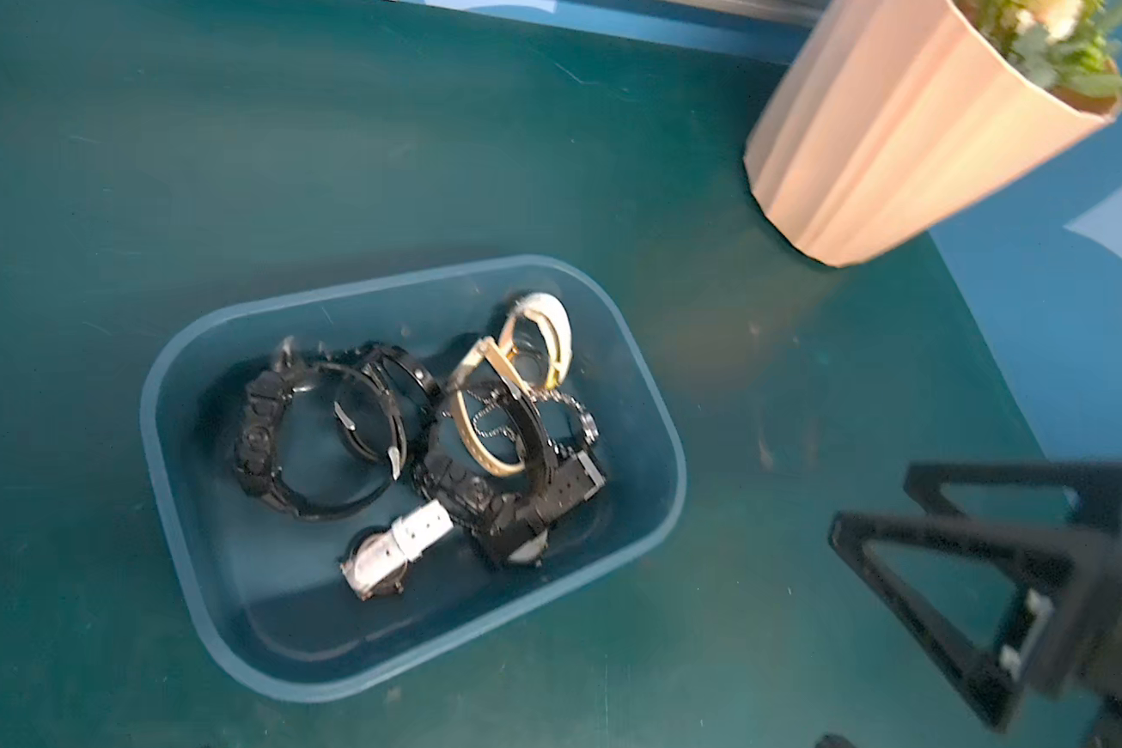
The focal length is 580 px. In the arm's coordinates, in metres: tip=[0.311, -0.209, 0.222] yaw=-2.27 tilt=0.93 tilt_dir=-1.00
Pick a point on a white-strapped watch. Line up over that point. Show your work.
White-strapped watch: pixel (394, 548)
Where the gripper would land: (356, 699)
Gap right in the picture ≈ 0.003 m
Gap up in the picture ≈ 0.056 m
Picture right, in the arm's axes = (cos(yaw), sin(yaw)) = (cos(-2.27), sin(-2.27)) = (-0.644, -0.765)
Picture up, in the arm's axes = (-sin(yaw), cos(yaw)) = (0.765, -0.644)
Move = gap right * picture right + gap up * picture up = 0.003 * (-0.644, -0.765) + 0.056 * (0.765, -0.644) = (0.041, -0.038) m
Goal = tip + move = (0.311, -0.209) + (0.041, -0.038) = (0.352, -0.247) m
Distance to move = sqrt(0.041^2 + (-0.038)^2) = 0.056 m
Lined up before moving (within 0.02 m)? 0.056 >= 0.02, so no
